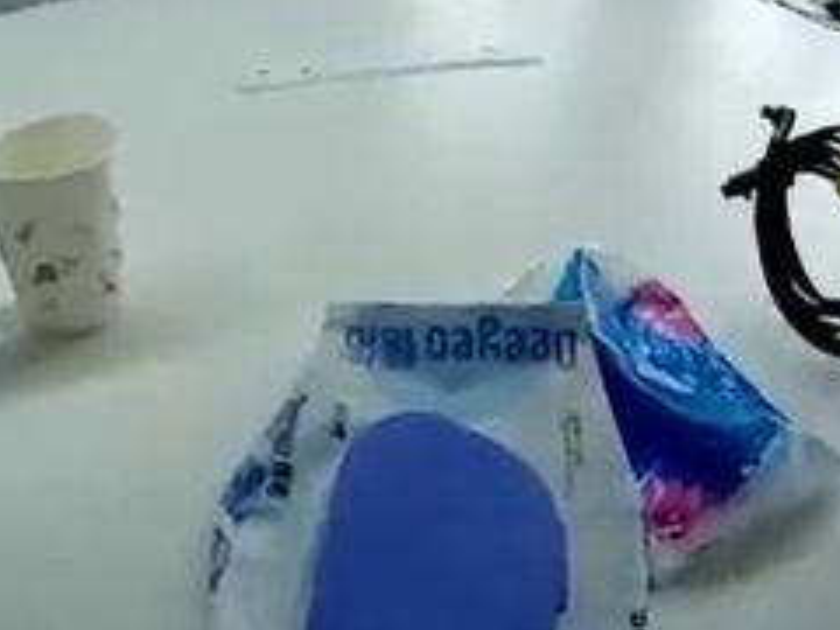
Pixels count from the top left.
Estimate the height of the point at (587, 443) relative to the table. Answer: 0.6 inches.
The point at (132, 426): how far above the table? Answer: 0.0 inches.
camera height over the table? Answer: 7.4 inches.
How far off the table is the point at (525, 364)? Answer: 0.7 inches.
